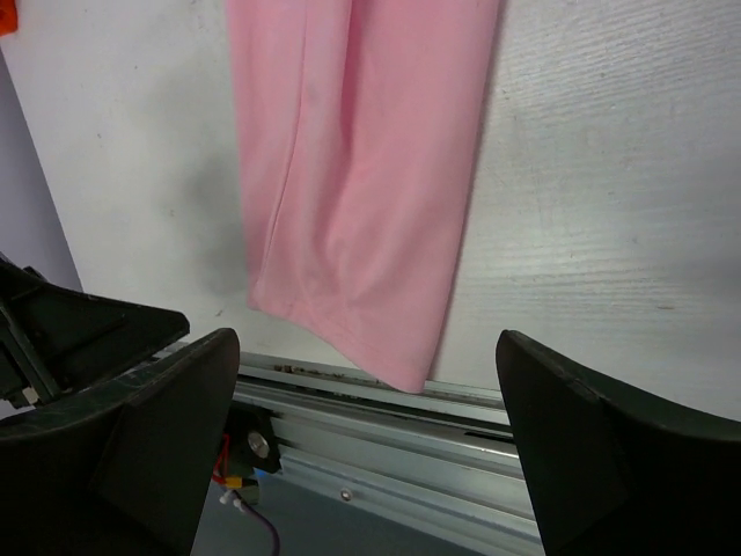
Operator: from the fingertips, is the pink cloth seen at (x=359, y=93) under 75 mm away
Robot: No.
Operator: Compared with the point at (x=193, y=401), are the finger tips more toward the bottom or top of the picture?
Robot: Top.
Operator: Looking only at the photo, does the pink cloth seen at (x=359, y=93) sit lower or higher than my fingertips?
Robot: Higher.
